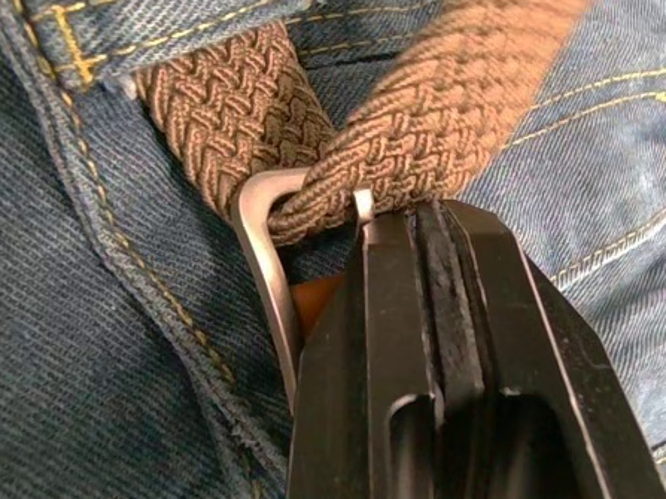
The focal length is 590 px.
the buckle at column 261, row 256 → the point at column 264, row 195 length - 1 centimetre
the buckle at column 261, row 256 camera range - 9 centimetres
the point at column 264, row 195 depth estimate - 9 centimetres
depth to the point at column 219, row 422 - 9 centimetres
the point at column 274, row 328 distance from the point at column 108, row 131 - 4 centimetres
